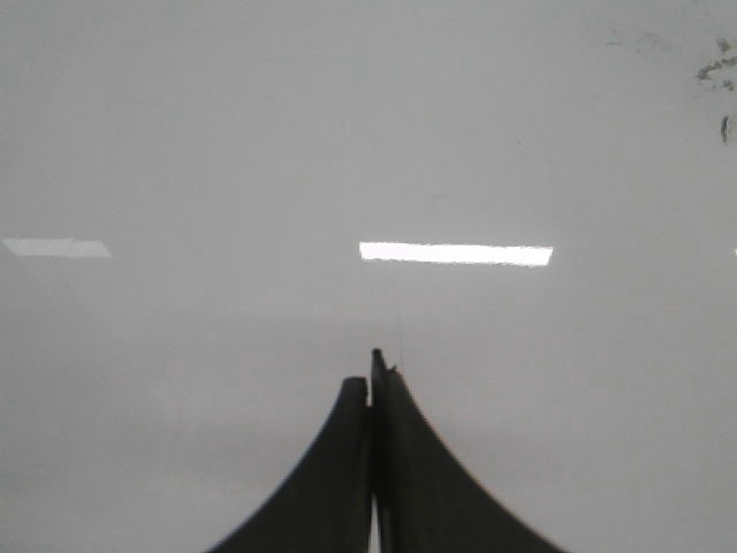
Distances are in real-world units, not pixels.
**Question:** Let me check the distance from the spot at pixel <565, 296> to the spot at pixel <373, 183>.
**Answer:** 120 mm

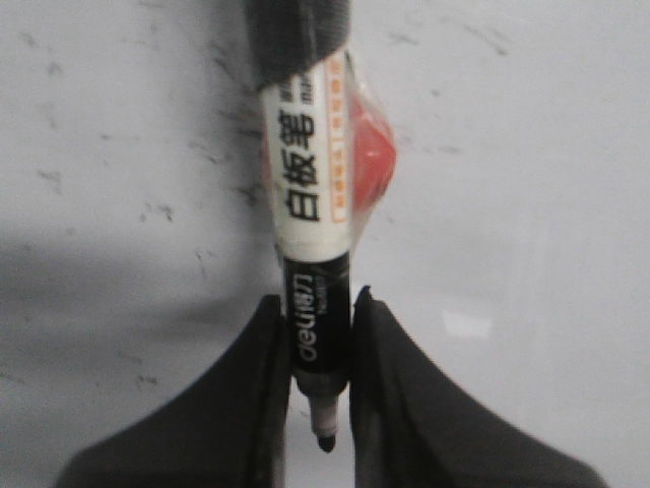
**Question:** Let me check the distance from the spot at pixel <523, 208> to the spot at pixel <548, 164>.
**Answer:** 13 mm

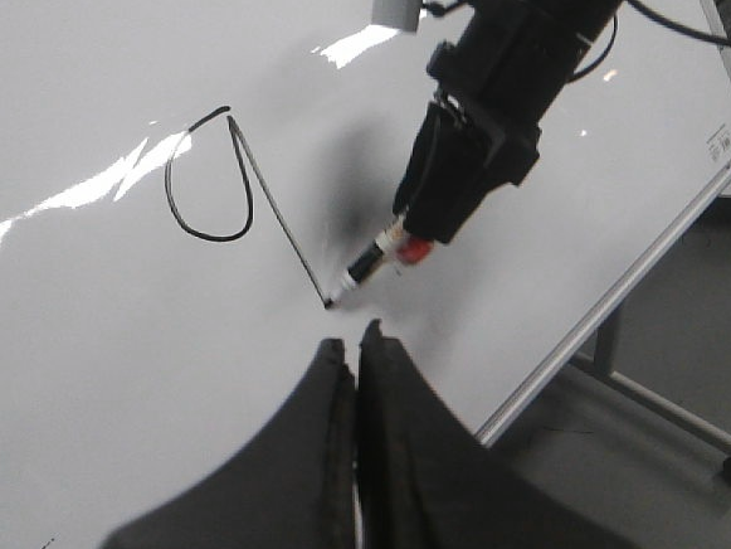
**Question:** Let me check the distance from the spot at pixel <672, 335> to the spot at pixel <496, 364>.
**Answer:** 1132 mm

